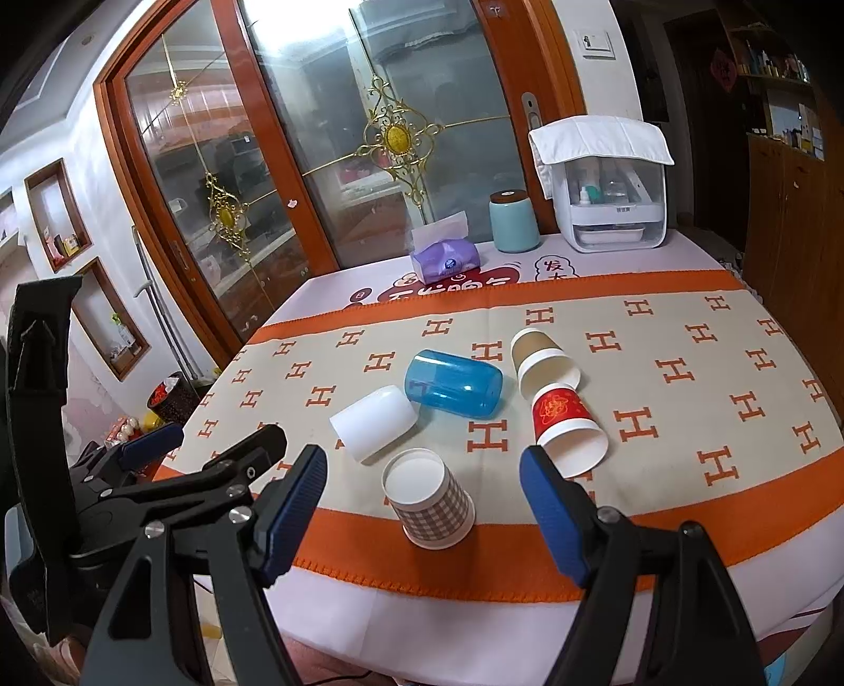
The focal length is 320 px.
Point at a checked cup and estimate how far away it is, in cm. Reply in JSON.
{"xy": [428, 496], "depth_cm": 22.5}
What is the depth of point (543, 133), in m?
0.477
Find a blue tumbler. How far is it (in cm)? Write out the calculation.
Pixel: (453, 384)
Endpoints: (406, 372), (500, 396)
Span in pixels = √((500 - 406)² + (396 - 372)²) = 97 px
True span ≈ 11.3 cm
Distance from the camera = focal length · true span / span in pixels = 320 · 11.3 / 97 = 37.3 cm
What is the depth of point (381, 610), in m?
0.228
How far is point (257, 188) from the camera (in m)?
0.872
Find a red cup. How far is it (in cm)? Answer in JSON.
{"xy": [567, 427], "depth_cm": 25.1}
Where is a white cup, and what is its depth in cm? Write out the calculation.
Pixel: (373, 422)
Endpoints: (343, 443), (408, 400)
Span in pixels = √((408 - 343)² + (443 - 400)²) = 78 px
True span ≈ 8.9 cm
Distance from the camera = focal length · true span / span in pixels = 320 · 8.9 / 78 = 36.5 cm
